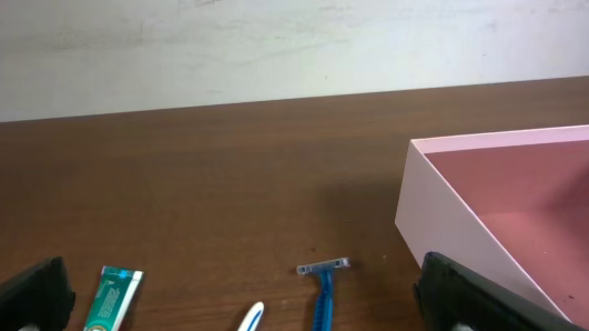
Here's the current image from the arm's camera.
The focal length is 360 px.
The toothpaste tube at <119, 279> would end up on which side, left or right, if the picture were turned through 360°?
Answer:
Left
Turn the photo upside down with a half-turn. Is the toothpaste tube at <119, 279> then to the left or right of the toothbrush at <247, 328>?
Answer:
Right
